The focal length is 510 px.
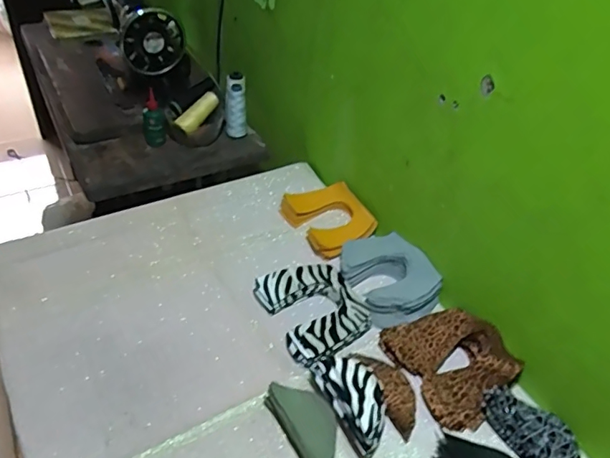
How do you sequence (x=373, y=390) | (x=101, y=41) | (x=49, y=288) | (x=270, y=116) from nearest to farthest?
(x=373, y=390)
(x=49, y=288)
(x=270, y=116)
(x=101, y=41)

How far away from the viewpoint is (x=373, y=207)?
908 mm

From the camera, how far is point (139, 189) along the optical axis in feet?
3.263

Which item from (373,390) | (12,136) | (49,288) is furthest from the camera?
(12,136)

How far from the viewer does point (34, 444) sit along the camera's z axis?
57.5cm

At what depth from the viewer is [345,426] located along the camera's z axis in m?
0.606

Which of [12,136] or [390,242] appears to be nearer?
[390,242]

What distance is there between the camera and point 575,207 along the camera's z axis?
0.579 metres

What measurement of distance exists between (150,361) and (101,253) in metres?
0.227

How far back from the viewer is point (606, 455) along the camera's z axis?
2.024 feet

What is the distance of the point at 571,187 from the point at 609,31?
160mm

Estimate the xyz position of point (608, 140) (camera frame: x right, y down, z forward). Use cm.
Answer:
(31.2, -9.1, 54.6)

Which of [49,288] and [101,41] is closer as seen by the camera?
[49,288]

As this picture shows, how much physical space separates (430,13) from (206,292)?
50.4cm

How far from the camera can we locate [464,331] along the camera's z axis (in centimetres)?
73.1

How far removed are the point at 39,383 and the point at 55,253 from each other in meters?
0.237

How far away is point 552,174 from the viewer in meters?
0.585

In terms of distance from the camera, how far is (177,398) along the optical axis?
2.125ft

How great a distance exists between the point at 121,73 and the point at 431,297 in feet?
2.959

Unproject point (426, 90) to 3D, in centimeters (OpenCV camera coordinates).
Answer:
(16.2, -18.5, 69.7)

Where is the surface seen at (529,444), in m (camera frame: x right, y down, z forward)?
(0.265, 0.255, 0.623)

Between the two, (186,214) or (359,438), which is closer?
(359,438)

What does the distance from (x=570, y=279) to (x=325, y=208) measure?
43.1 cm
